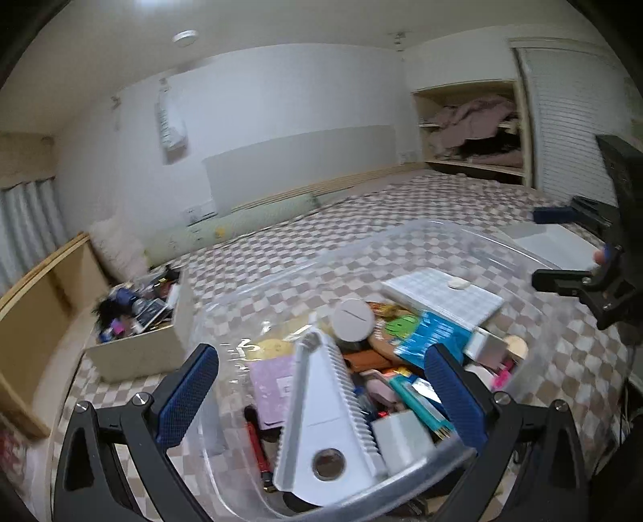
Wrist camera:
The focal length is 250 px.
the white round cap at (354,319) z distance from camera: 27.0 cm
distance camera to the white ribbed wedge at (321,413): 17.7 cm
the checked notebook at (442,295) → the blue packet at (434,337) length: 8.9 cm
